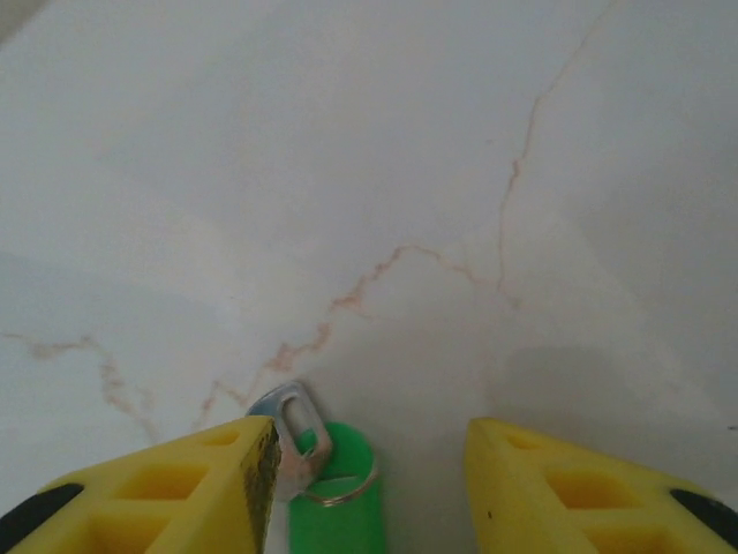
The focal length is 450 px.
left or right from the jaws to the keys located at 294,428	left
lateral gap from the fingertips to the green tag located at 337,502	left: 8 millimetres
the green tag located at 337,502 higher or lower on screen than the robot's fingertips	lower
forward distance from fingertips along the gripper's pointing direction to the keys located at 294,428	11 millimetres
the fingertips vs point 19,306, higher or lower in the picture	lower
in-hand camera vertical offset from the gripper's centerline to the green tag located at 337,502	down: 15 millimetres
